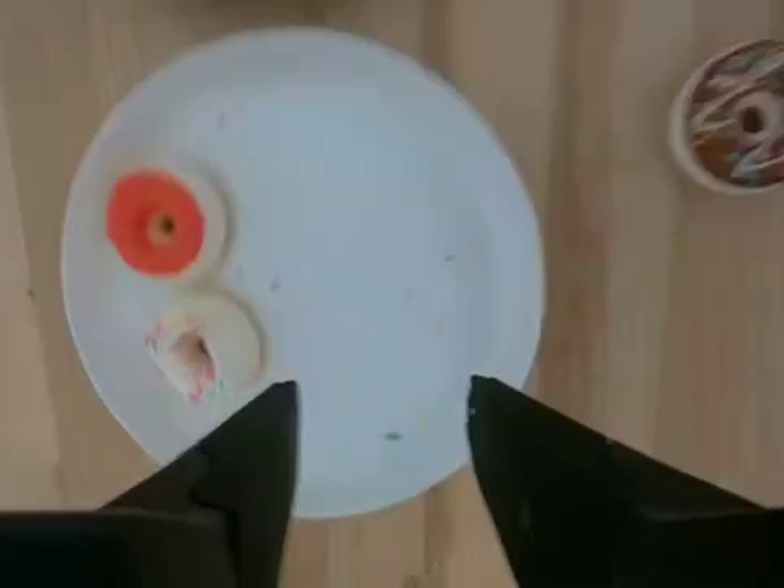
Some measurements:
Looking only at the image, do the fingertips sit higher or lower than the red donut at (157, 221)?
lower
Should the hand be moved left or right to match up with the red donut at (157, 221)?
left
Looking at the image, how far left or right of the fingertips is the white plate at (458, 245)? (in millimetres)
right: 40 mm
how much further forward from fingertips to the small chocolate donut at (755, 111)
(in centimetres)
about 9.2 cm
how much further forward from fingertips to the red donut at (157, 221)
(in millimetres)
about 118 mm
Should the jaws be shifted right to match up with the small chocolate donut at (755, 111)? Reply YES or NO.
YES
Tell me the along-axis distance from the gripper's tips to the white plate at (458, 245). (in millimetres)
about 106 mm
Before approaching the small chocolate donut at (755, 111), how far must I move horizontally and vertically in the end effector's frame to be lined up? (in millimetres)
right: 134 mm / up: 55 mm
